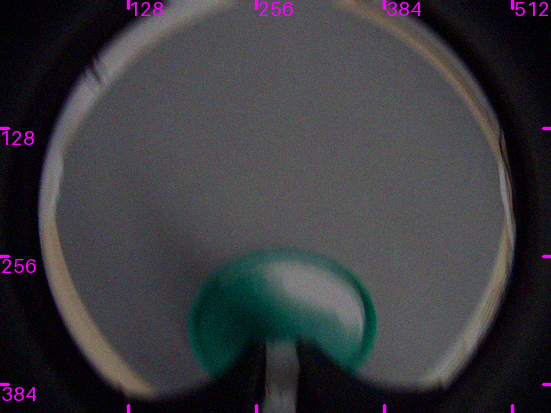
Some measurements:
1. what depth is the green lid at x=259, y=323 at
approximately 9.4 centimetres
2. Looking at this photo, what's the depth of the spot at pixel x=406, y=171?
approximately 10.7 centimetres
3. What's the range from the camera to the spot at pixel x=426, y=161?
approximately 10.8 centimetres
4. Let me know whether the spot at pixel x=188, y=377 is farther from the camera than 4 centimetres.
yes
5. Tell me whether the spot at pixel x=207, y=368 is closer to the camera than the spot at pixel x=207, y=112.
yes
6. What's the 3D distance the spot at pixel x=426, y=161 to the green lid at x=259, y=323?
approximately 12.1 centimetres
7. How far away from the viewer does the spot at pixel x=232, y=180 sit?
approximately 10.5 centimetres
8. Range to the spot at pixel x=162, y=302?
approximately 9.8 centimetres
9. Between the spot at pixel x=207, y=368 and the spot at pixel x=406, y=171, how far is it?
approximately 14.3 centimetres
